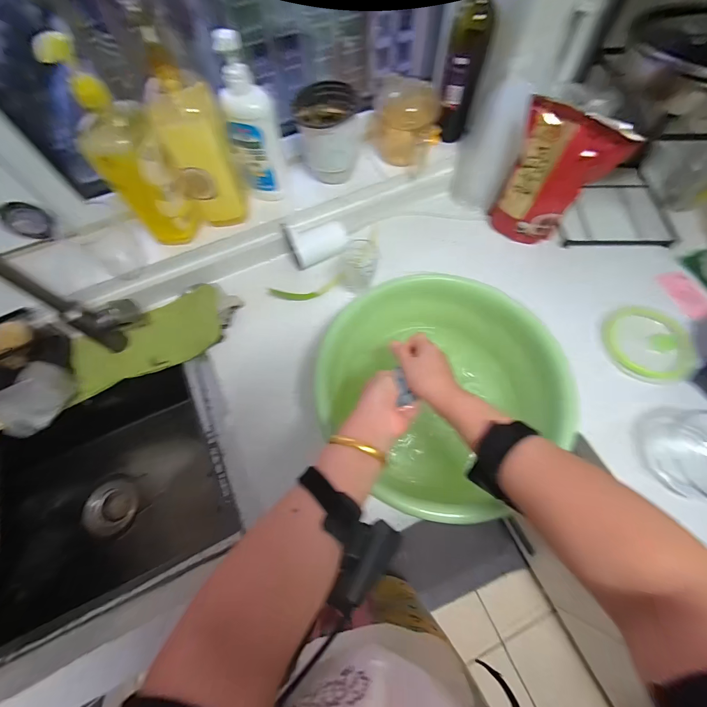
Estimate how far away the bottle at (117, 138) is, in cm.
48.7
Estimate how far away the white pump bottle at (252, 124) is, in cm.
53.9
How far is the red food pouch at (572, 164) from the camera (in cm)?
59.4
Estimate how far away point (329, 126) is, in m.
0.565
